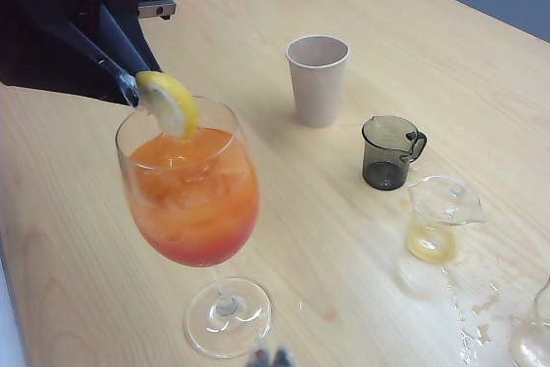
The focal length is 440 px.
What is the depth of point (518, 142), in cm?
54.1
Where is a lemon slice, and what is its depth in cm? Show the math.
Position in the image: (170, 102)
Edge pixels: (144, 71), (192, 132)
Span in the image = √((192 - 144)² + (132 - 71)²) = 78 px
Real span ≈ 4.2 cm
Depth = focal length · real span / span in the image = 440 · 4.2 / 78 = 23.7 cm
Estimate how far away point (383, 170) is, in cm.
46.6
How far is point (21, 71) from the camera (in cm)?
24.6
